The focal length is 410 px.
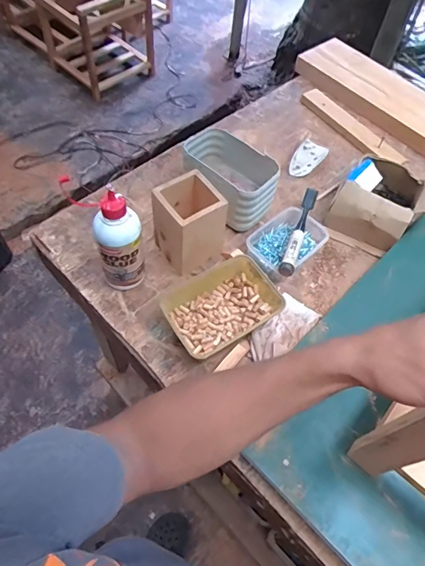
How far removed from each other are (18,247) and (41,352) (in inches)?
25.52

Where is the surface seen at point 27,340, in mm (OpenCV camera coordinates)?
(-772, 239, 1715)

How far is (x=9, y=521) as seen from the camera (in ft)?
0.765

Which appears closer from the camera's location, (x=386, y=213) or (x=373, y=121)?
(x=386, y=213)

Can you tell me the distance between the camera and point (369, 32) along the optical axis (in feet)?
6.706

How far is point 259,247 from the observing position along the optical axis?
2.430 feet

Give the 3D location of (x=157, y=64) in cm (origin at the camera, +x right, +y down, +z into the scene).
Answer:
(-34.7, -136.7, 256.7)

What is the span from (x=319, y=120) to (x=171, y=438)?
861 millimetres

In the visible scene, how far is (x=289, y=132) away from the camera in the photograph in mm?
942

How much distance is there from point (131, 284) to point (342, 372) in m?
0.463

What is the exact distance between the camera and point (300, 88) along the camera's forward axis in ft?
3.379

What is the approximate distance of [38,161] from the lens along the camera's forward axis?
7.385 ft

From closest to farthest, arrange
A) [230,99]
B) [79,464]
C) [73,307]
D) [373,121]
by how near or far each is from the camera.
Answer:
[79,464], [373,121], [73,307], [230,99]

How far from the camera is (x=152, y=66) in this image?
8.469ft

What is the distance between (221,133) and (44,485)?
697 mm

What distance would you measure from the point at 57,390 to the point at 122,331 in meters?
1.082

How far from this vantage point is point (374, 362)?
0.301 m

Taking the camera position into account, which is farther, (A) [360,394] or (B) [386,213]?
(B) [386,213]

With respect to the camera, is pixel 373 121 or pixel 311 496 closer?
pixel 311 496

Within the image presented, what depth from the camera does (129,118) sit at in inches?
92.34

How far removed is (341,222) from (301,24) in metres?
1.937

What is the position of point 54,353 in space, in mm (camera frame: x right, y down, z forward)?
(-613, 275, 1592)

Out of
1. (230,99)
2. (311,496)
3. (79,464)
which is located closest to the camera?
(79,464)
